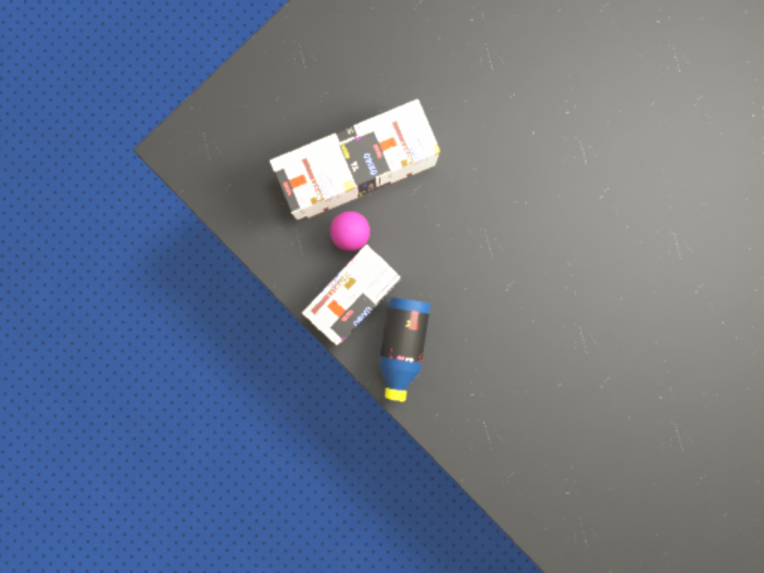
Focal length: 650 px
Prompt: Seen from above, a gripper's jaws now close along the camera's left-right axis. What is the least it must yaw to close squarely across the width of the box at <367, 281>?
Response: approx. 39°

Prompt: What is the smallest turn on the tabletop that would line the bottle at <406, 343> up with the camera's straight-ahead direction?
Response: approx. 5°

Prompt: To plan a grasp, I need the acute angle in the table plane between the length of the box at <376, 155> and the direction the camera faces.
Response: approx. 63°

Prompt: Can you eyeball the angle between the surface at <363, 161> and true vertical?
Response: approx. 90°

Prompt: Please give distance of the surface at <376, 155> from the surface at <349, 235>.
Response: approx. 11.9 centimetres

